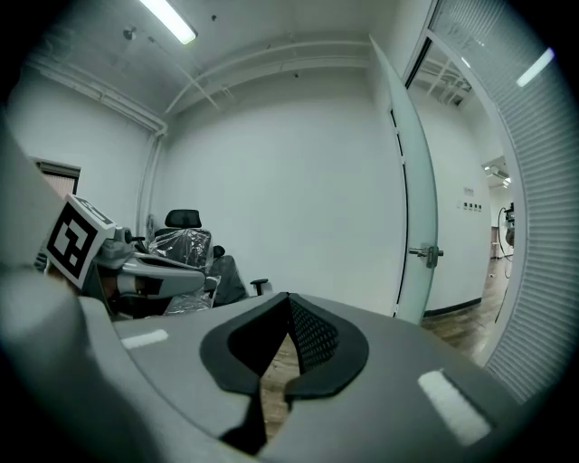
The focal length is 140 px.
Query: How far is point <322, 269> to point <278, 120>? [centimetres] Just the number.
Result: 175.5
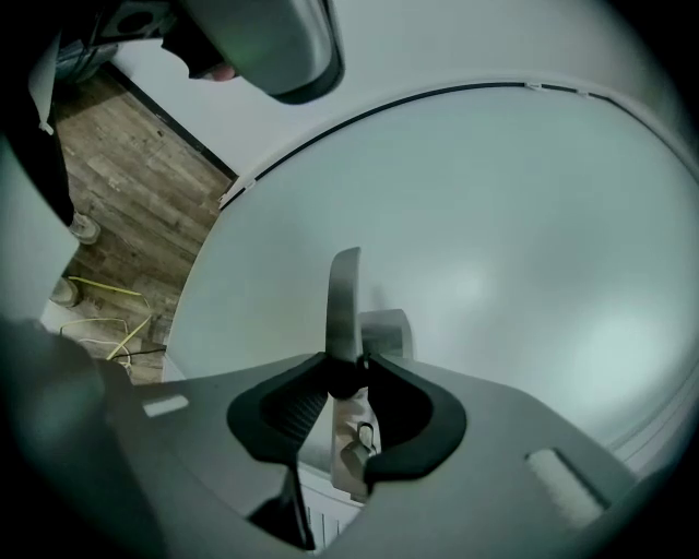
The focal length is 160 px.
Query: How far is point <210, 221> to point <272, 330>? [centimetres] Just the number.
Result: 98.6
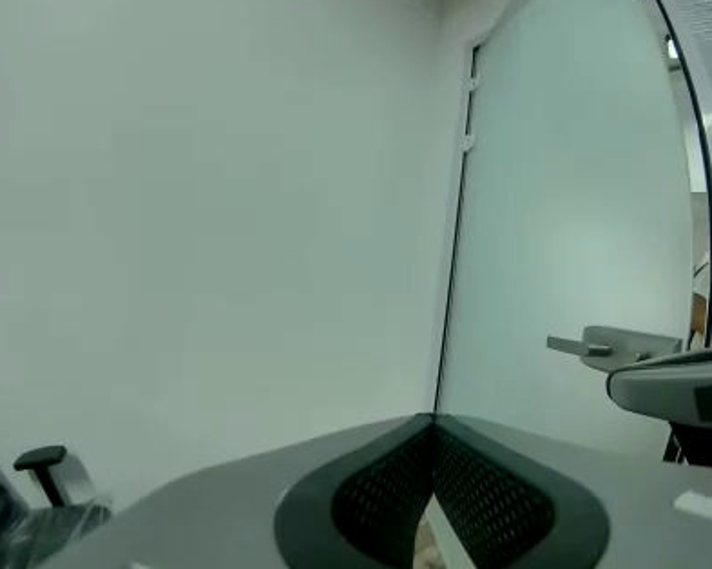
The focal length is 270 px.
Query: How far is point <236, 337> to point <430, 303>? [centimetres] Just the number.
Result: 68.5
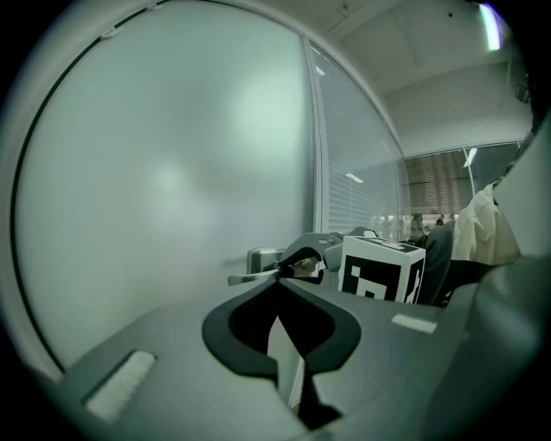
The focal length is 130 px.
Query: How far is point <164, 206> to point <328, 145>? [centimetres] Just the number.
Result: 46.7
